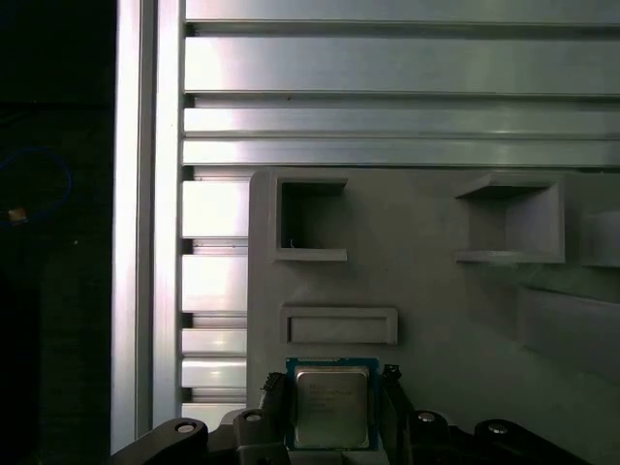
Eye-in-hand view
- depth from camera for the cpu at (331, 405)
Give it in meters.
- 0.150 metres
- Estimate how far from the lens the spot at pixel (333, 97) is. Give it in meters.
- 0.211 metres
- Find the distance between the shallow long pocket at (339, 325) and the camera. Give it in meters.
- 0.191 metres
